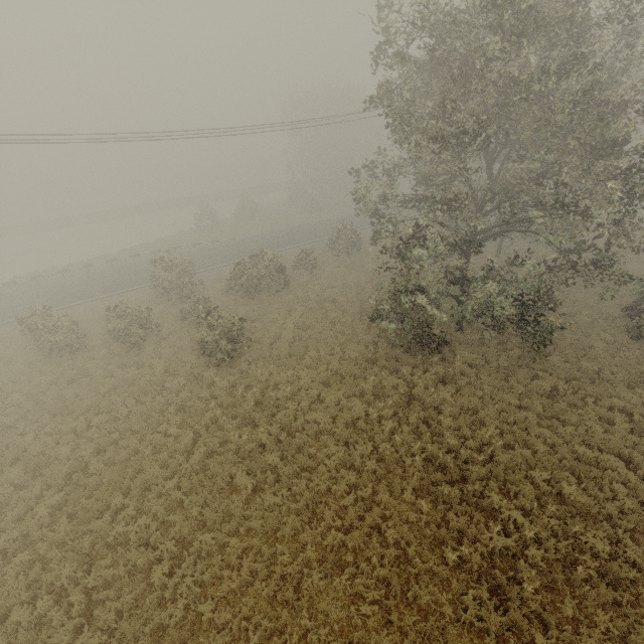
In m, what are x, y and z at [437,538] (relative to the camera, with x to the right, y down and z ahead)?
(3.33, 6.28, 9.32)

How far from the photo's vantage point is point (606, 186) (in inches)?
445

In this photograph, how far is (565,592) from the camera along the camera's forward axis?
27.1 feet

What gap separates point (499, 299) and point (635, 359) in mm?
6823

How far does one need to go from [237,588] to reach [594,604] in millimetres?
9038

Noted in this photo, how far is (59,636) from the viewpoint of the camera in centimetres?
807

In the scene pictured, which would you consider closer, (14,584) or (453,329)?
(14,584)

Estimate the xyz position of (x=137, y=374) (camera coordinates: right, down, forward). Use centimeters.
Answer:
(-978, 280, 1706)

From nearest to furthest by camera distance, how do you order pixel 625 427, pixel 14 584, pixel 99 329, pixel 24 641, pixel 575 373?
pixel 24 641, pixel 14 584, pixel 625 427, pixel 575 373, pixel 99 329

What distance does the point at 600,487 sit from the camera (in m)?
10.4

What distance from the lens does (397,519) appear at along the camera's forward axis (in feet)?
32.2

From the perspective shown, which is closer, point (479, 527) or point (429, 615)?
point (429, 615)

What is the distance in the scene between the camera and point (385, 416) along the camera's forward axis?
13203mm

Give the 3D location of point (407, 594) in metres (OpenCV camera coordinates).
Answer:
(2.24, 7.18, 8.49)

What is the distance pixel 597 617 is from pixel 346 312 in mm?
16161

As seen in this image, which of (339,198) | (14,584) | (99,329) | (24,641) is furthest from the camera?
(339,198)

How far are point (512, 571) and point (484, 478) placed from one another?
2.61 metres

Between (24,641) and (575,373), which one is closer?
(24,641)

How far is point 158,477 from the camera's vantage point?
11.8m

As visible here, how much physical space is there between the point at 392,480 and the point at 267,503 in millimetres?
4323

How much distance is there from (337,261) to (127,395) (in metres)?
19.0

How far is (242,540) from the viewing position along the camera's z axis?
9.91 meters

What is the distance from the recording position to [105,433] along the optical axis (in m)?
13.7
